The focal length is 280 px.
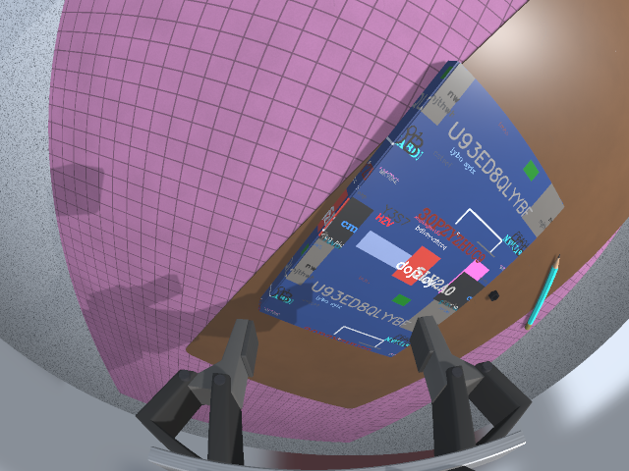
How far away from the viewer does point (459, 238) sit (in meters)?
0.171

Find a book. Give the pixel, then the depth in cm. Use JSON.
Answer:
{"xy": [419, 223], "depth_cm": 16.4}

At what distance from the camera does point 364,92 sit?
0.134m

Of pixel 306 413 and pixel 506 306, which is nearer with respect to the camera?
pixel 506 306

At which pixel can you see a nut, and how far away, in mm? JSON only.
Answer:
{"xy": [493, 295], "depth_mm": 220}

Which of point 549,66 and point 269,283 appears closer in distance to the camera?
point 549,66

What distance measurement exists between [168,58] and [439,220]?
0.190 meters

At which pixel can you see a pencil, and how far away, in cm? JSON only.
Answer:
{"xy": [543, 293], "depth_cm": 22.5}

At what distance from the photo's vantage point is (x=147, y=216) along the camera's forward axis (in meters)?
0.177

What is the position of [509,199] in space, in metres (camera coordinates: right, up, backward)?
(0.131, 0.024, -0.153)

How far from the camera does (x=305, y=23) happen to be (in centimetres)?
11.1

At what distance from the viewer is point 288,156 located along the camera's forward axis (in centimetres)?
15.5

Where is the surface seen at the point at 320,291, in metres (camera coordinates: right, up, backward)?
(0.005, -0.041, -0.198)

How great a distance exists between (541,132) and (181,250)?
278 mm

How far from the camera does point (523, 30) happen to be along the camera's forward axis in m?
0.099

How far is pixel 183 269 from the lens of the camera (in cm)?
20.7

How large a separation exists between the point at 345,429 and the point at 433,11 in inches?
24.98

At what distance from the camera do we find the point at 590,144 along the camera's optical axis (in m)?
0.135

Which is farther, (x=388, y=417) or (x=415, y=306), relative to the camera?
(x=388, y=417)

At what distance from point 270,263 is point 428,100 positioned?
14.9 centimetres
